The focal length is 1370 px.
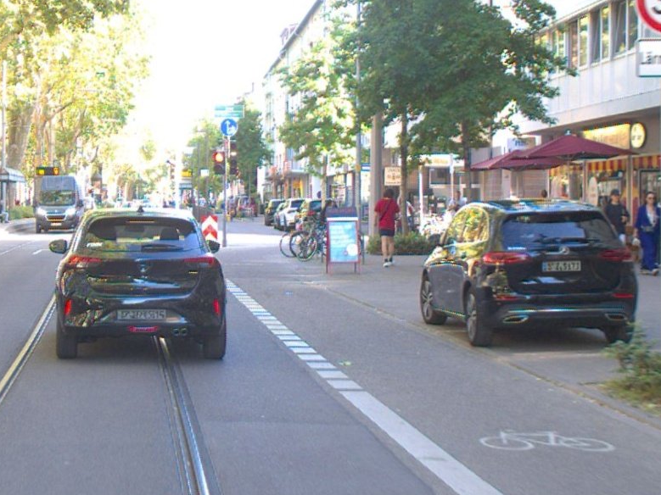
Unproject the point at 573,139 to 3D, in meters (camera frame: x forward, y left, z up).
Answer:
(35.63, -6.12, 2.64)

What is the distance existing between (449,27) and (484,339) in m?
16.8

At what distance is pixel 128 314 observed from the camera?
41.4 ft

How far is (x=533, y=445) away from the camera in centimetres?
921

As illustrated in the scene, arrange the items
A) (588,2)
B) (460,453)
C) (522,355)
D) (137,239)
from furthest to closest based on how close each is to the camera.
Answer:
(588,2) → (522,355) → (137,239) → (460,453)

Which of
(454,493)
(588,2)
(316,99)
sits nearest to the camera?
(454,493)

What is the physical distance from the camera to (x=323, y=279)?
90.8 feet

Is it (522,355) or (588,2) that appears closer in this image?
(522,355)

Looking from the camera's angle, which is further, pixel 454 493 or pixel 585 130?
pixel 585 130

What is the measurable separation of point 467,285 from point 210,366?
4.17 meters

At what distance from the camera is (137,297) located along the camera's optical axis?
12650 millimetres

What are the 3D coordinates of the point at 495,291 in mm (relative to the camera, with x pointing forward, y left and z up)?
(15037, -1754, -443)

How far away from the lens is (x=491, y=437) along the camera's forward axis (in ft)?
31.0

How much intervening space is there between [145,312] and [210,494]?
547cm

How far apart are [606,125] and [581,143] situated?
354 cm

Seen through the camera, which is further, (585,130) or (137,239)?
(585,130)

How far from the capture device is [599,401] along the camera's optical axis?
11371 millimetres

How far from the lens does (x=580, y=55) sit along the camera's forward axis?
37525mm

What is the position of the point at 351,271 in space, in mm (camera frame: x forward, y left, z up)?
(29849, -446, -488)

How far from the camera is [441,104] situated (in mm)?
29851

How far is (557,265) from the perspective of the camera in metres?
15.0

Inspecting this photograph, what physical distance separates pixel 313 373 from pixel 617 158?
86.7ft

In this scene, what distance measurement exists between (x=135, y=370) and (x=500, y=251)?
15.2 ft
